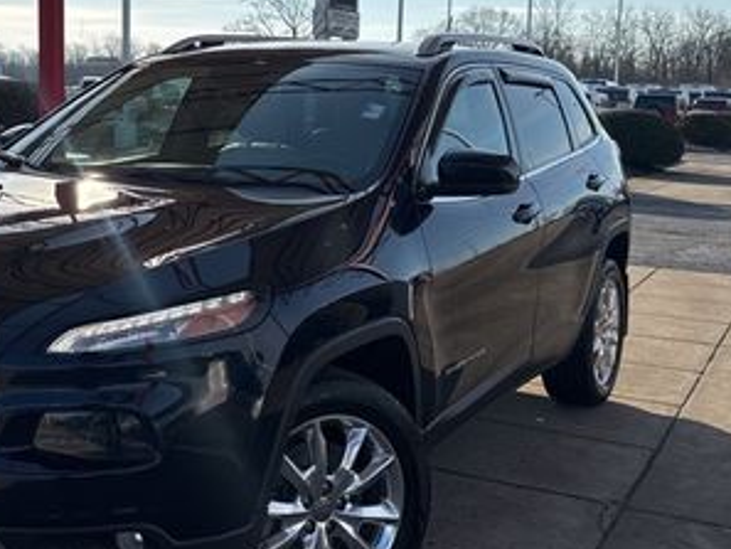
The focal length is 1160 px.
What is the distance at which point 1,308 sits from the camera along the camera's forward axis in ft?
9.07

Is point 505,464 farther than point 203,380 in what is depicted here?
Yes

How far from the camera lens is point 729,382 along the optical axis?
674 cm

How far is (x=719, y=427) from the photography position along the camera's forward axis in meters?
5.88

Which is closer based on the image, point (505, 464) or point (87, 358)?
point (87, 358)

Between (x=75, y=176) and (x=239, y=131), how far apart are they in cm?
62

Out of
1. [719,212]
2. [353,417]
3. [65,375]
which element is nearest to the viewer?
[65,375]

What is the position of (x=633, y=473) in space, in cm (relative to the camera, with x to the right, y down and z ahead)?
(110, 82, 509)

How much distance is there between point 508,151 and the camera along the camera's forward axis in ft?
15.9

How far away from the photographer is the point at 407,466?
11.8 feet

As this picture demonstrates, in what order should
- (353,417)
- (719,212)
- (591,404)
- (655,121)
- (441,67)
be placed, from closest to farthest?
(353,417) < (441,67) < (591,404) < (719,212) < (655,121)

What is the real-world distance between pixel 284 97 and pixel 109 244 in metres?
1.38

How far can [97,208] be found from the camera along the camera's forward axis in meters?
3.51

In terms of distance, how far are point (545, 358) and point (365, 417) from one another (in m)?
1.89

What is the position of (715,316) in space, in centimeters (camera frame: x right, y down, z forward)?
(243, 28, 864)

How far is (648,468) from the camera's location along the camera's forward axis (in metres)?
5.17

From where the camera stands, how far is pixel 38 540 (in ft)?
8.74

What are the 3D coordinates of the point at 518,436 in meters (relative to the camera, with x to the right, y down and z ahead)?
(0.68, 0.74, 5.49)

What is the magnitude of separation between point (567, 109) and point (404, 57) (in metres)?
1.56

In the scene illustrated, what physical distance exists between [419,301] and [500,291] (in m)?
0.77

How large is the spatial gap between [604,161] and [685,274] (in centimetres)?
471

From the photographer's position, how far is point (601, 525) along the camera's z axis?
14.7 ft
